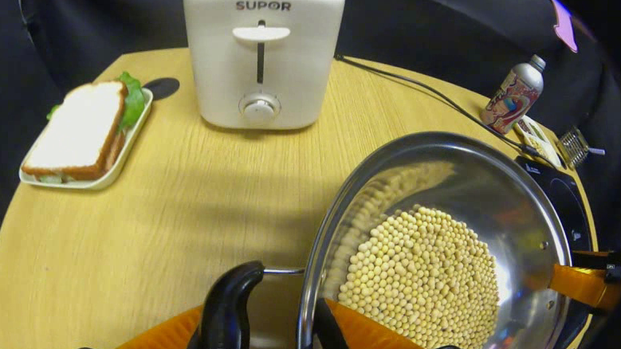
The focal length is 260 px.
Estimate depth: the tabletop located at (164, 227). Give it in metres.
0.170 m
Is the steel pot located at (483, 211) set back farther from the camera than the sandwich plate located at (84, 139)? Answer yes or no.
yes
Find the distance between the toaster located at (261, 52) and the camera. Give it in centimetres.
17.0 cm
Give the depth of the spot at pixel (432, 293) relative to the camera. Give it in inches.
6.9 in
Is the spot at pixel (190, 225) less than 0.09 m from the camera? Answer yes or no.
no
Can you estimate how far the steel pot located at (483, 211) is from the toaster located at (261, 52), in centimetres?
25.9 cm
